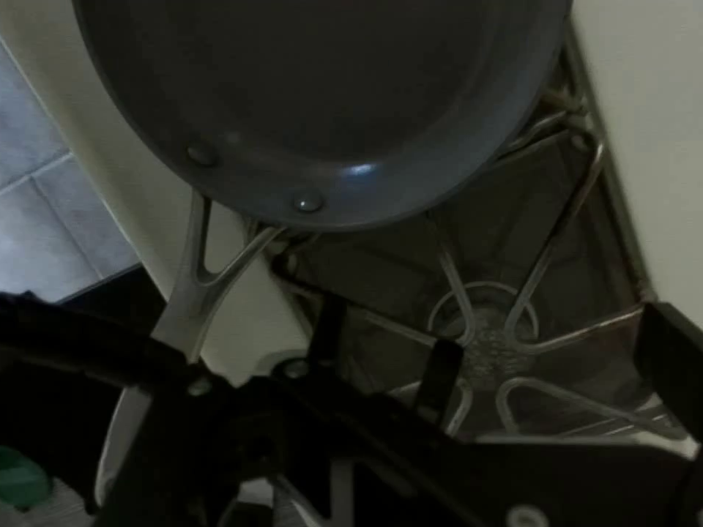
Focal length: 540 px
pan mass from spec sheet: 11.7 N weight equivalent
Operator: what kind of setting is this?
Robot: It looks like a kitchen, over a light-coloured stove with wire burner grates.
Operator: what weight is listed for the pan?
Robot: The pan's listed weight is 11.7 N.
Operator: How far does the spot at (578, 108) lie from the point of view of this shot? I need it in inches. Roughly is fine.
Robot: 12
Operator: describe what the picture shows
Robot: A dim view past black gripper parts of a dark frying pan with a metal handle on a light gas stove, with a bare wire burner grate beside it and grey tiled floor to the left.
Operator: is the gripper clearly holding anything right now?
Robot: No, I can't see anything clearly held in the gripper.
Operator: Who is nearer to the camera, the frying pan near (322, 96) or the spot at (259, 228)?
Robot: frying pan near (322, 96)
